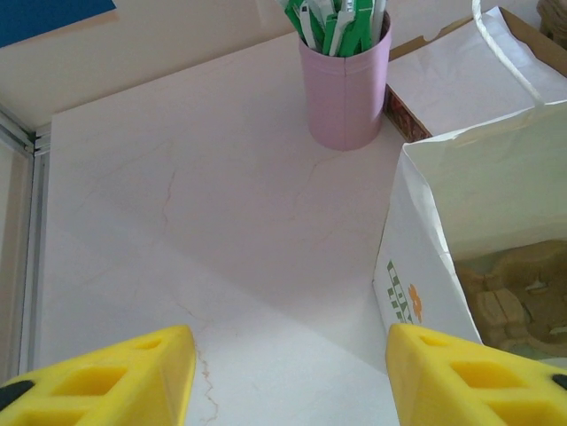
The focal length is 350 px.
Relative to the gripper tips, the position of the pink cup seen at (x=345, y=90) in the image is higher.
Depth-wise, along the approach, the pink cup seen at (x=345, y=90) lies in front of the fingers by 34.8 cm.
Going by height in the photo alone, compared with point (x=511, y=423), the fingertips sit higher.
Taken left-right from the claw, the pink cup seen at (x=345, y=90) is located 6.5 cm right.
